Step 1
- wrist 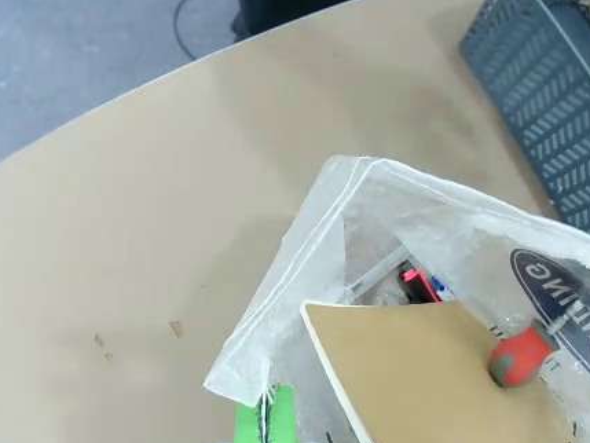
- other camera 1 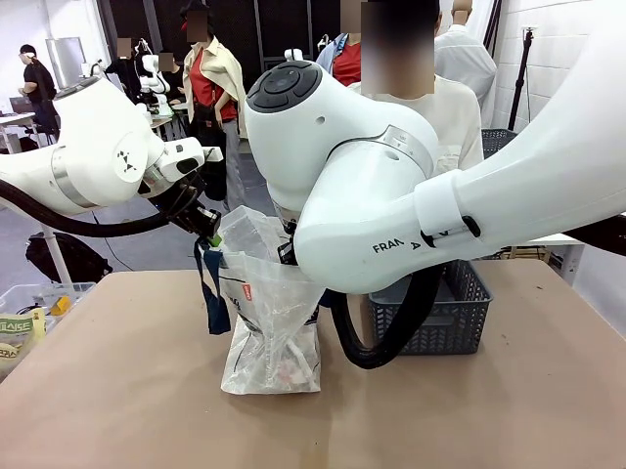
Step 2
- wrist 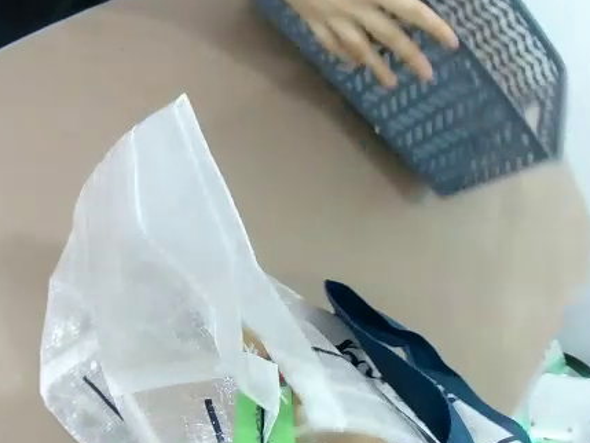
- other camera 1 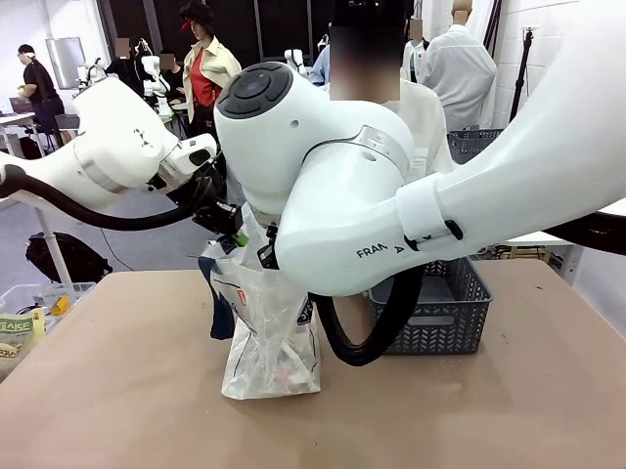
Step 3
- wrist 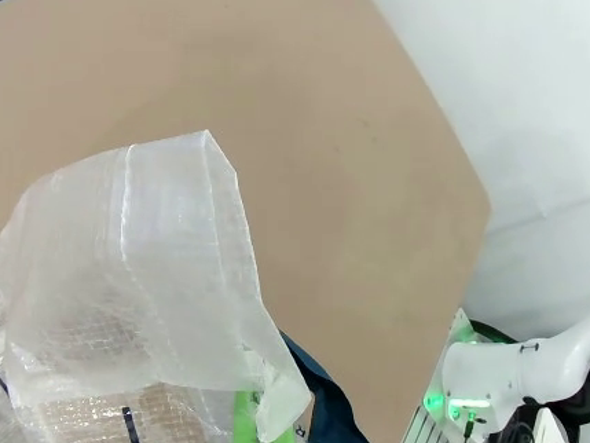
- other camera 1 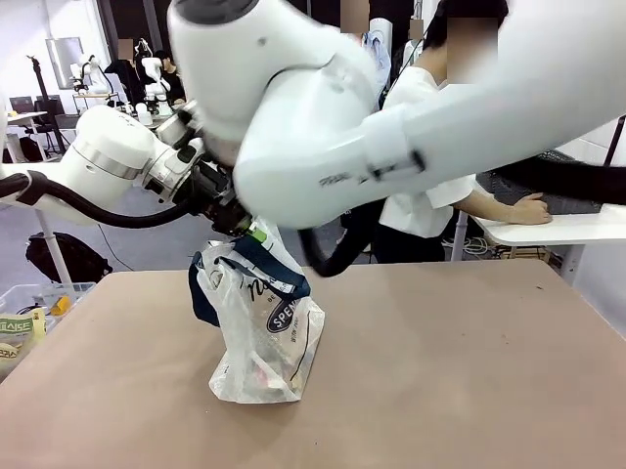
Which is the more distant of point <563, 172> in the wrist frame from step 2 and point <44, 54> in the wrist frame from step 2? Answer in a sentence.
My answer is point <563, 172> in the wrist frame from step 2.
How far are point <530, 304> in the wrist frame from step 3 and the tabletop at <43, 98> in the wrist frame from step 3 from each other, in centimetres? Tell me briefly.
Just about 145.4 cm.
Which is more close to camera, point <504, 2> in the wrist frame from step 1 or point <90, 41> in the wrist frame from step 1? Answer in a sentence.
I'd say point <504, 2> in the wrist frame from step 1.
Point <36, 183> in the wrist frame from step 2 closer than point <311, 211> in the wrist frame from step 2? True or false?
True.
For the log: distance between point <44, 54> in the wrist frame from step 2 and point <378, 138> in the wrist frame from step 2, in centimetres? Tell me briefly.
Estimated: 33.3 cm.
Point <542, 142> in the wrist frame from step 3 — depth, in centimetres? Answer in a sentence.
Point <542, 142> in the wrist frame from step 3 sits about 116.3 cm away.
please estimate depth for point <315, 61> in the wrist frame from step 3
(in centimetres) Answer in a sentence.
I'd estimate 60.2 cm.
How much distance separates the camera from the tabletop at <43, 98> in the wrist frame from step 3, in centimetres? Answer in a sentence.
The tabletop at <43, 98> in the wrist frame from step 3 sits about 34.9 cm away.
